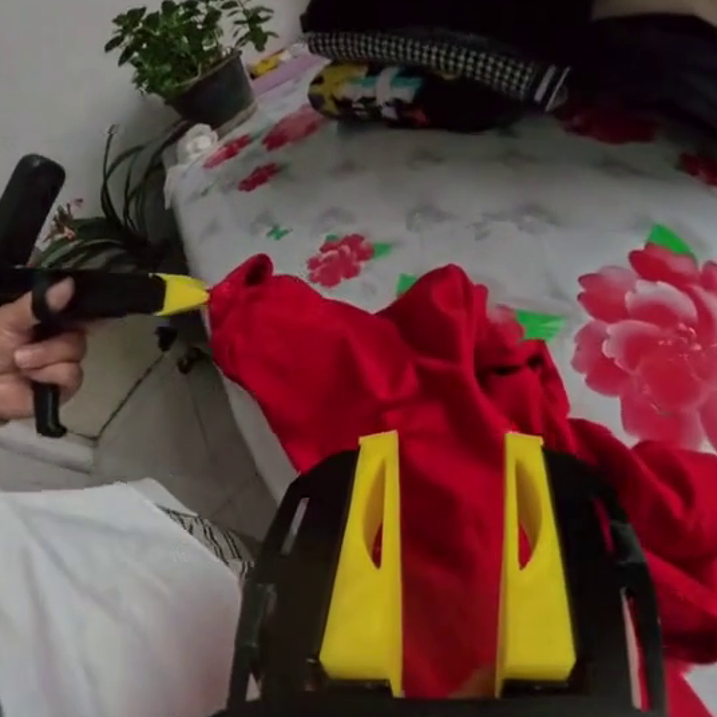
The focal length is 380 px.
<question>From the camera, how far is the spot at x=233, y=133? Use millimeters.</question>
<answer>Approx. 837 mm</answer>
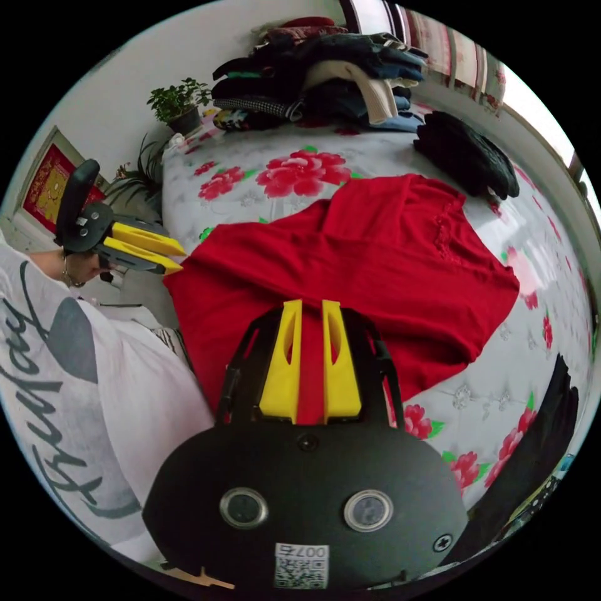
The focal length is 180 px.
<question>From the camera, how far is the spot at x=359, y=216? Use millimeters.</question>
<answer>Approx. 231 mm</answer>
